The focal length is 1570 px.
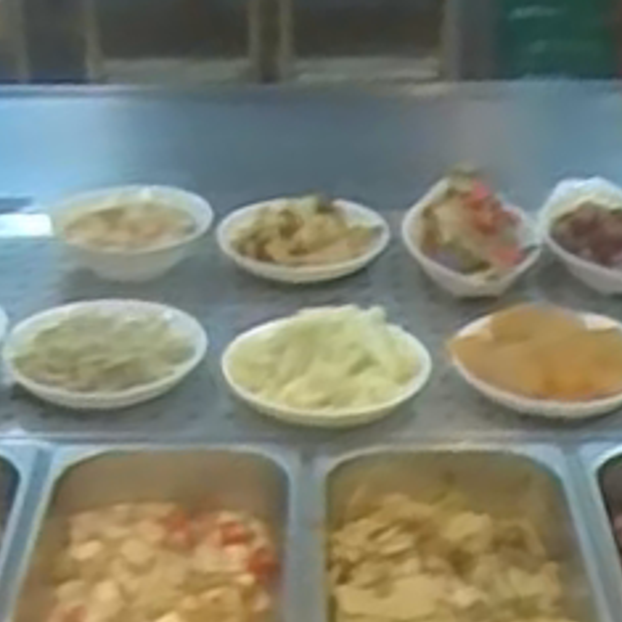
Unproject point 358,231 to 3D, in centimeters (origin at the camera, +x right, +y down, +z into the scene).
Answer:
(4.0, -6.8, 133.2)

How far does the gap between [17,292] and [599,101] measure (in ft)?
2.639

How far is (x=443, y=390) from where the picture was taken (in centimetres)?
113.4

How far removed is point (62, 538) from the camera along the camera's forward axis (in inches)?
40.53

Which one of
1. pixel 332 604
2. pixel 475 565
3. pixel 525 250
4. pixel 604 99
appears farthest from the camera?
pixel 604 99

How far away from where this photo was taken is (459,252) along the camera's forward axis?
1.306 meters

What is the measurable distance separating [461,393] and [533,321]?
3.62 inches

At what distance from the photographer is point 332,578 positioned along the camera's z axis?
3.162 feet

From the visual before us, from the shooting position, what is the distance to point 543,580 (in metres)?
1.040

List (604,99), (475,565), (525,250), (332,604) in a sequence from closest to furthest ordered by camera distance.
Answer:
(332,604) → (475,565) → (525,250) → (604,99)

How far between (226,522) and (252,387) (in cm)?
11.5

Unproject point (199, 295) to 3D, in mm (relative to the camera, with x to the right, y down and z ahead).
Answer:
(-92, -13, 1303)

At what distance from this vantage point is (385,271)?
50.53 inches

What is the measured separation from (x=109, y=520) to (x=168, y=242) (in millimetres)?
323

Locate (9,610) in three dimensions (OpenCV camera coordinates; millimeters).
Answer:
(-180, 178, 944)

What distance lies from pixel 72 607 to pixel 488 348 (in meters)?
0.369

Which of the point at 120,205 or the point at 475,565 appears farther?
the point at 120,205

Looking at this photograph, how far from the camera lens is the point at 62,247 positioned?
4.278 feet

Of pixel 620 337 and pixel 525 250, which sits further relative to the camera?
pixel 525 250

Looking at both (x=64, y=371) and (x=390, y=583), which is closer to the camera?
(x=390, y=583)

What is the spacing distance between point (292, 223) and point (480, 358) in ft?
0.815

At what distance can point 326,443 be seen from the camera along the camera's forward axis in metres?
1.086

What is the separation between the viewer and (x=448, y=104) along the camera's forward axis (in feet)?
5.823
